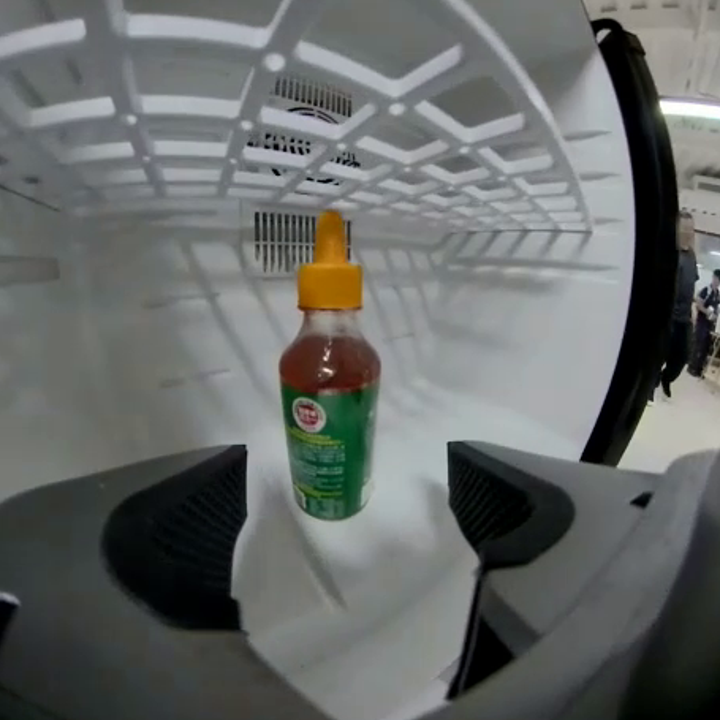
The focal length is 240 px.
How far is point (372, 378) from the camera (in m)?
0.108
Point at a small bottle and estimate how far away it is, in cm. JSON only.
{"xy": [331, 383], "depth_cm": 9.9}
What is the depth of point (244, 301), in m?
0.171
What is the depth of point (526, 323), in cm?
19.5
